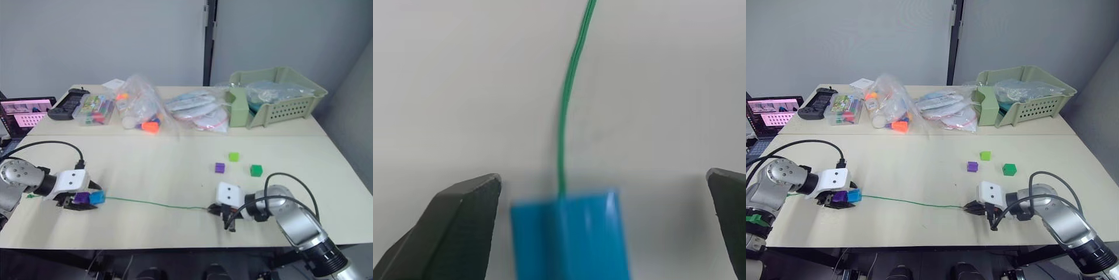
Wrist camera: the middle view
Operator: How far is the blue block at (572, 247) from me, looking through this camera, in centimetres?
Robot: About 8.5 centimetres.
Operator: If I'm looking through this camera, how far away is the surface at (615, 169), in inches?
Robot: About 4.1 inches.
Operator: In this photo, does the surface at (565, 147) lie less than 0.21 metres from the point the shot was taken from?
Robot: Yes.
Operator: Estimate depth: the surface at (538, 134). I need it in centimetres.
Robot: About 11.1 centimetres.
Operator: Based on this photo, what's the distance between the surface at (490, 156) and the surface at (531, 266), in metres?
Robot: About 0.041 metres.
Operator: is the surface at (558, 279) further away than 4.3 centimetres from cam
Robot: Yes.
